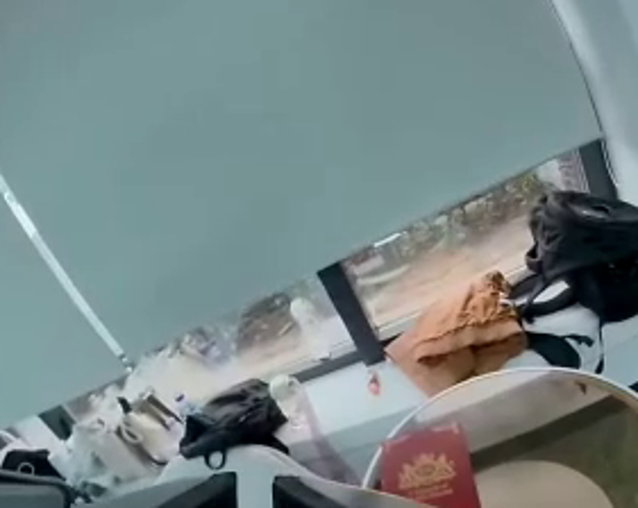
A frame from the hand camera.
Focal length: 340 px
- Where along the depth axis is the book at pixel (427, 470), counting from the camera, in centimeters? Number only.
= 55.6
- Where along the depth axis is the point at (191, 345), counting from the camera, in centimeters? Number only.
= 145.4
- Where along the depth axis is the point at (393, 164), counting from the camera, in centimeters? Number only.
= 91.5
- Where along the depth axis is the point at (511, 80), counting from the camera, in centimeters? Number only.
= 84.0
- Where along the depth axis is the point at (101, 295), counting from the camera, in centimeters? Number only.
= 104.8
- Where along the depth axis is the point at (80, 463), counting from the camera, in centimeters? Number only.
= 100.6
